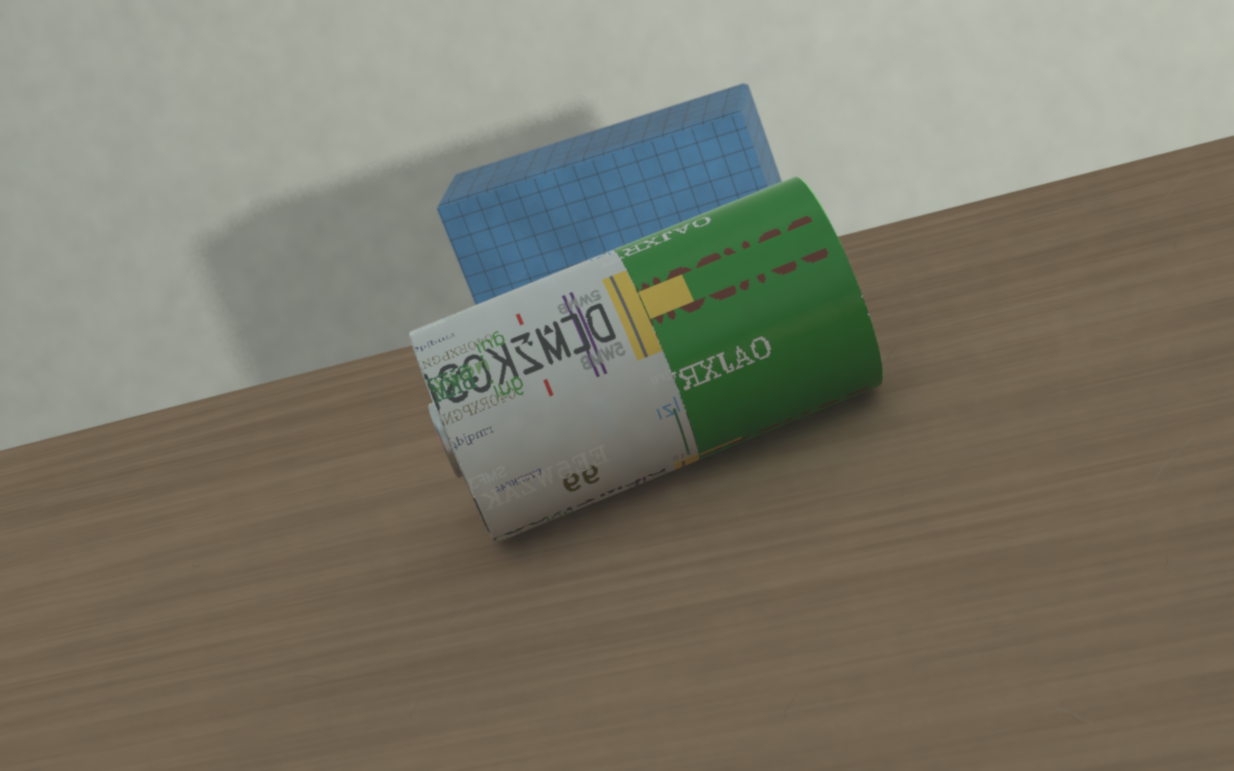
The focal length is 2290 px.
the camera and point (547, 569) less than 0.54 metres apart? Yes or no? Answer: Yes
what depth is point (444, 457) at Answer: The depth is 0.373 metres.
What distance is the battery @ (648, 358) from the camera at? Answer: Maybe 0.316 metres.
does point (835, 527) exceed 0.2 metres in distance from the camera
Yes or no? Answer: Yes
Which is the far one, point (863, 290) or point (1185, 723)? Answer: Point (863, 290) is further away.
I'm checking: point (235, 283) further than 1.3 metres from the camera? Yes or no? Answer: Yes
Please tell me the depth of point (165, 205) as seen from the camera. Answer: The depth is 3.319 metres.
